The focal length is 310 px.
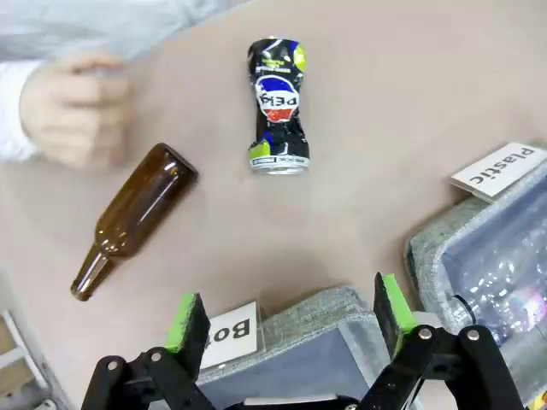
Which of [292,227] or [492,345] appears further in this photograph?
[292,227]

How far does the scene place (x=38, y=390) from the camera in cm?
31.9

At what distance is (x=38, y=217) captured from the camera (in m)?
0.321

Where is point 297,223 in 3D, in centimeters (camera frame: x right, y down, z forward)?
(2.4, 1.4, 31.3)

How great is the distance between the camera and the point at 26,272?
0.320 m

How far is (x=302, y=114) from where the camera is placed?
1.032ft

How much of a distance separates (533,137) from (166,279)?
50.4 cm

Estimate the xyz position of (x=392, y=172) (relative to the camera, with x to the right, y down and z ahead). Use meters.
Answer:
(0.126, -0.040, 0.312)

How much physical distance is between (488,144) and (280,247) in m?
0.281

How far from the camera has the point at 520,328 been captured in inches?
11.27

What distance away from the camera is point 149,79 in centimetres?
31.9

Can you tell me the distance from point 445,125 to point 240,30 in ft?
0.860

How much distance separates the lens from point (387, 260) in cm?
31.1

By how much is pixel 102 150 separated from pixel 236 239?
0.517 feet

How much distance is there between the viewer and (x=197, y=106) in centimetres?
31.7

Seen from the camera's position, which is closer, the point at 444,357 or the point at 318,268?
the point at 444,357

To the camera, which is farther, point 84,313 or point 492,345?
point 84,313

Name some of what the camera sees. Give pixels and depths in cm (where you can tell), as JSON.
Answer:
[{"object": "brown glass bottle", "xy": [136, 214]}, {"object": "crushed black printed can", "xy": [279, 107], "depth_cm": 27.0}]
